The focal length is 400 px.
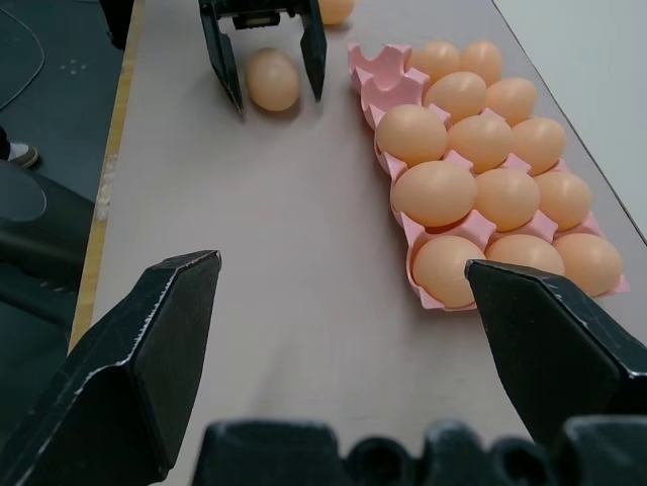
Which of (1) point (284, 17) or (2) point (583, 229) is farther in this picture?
(1) point (284, 17)

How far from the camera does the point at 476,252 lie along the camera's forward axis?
0.219m

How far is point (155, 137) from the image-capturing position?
27.2cm

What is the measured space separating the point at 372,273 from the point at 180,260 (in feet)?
0.563

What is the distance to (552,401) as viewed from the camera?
70 mm

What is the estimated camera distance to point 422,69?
315 millimetres

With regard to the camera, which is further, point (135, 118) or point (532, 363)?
point (135, 118)

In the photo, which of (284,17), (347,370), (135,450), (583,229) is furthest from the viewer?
(284,17)

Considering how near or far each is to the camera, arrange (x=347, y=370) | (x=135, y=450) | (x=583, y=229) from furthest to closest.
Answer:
(x=583, y=229)
(x=347, y=370)
(x=135, y=450)

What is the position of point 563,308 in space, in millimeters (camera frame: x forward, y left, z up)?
(67, -41, -11)

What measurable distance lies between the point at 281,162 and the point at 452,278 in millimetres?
141

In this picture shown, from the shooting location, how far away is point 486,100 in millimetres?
307

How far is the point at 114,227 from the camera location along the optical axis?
232 millimetres

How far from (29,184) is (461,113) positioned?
39.4 centimetres

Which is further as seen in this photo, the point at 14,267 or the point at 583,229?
the point at 14,267

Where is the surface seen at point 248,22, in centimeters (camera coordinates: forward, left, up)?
(29.7, 5.2, 16.3)

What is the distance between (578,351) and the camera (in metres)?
0.063

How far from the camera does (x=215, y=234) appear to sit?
241 mm

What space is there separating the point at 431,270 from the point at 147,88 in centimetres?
24.1

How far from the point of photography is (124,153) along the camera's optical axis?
0.260m

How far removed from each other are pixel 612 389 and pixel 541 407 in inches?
0.73

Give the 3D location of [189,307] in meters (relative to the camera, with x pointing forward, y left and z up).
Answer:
(0.078, 0.025, -0.013)

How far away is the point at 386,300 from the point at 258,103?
166 mm
